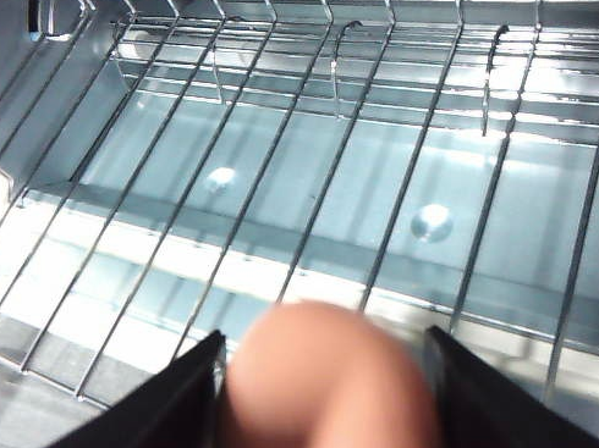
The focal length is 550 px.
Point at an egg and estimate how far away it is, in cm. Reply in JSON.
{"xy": [329, 424], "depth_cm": 9.3}
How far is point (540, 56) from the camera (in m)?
0.23
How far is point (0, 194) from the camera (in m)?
0.26
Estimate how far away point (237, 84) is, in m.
0.30
